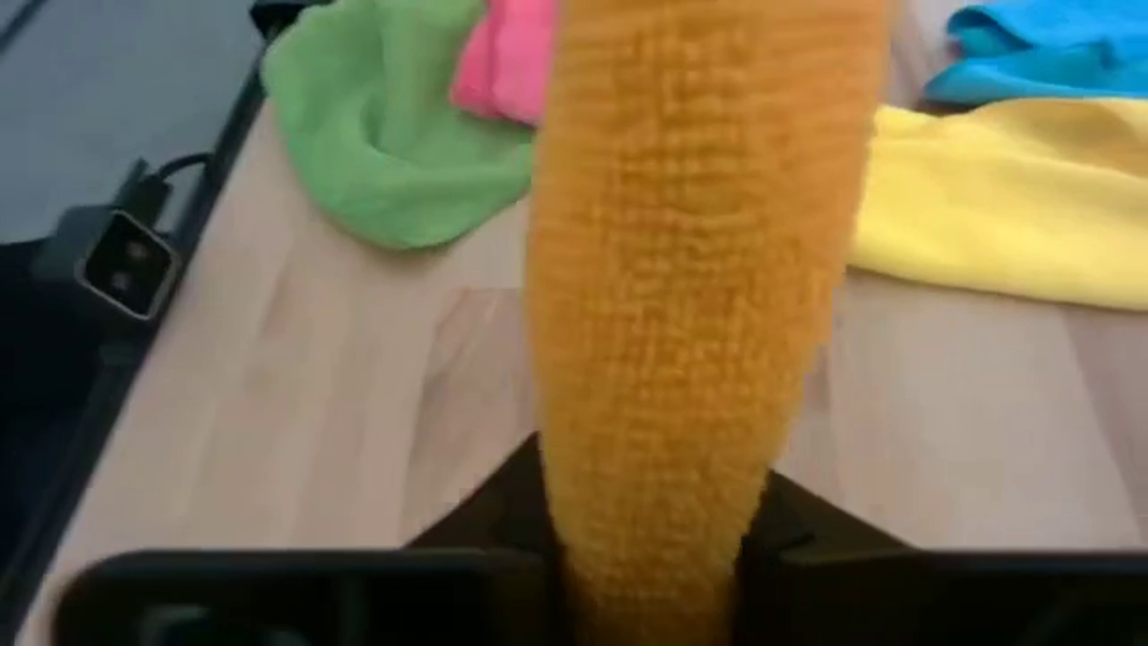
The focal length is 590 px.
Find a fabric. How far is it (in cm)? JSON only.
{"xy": [704, 140], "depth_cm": 4.8}
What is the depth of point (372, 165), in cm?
32.6
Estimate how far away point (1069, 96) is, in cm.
29.2
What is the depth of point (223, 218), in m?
0.339
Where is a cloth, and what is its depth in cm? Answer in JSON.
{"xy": [413, 169], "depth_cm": 32.2}
